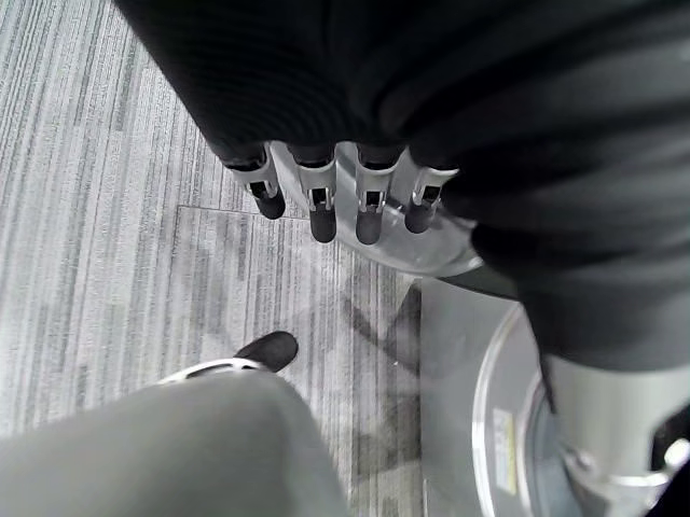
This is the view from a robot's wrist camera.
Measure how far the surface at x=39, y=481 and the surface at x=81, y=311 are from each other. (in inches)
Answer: ~20.1 in
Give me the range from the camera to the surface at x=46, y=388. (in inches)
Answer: ~20.0 in
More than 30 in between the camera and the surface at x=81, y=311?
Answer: no
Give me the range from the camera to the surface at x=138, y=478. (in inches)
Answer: ~5.2 in
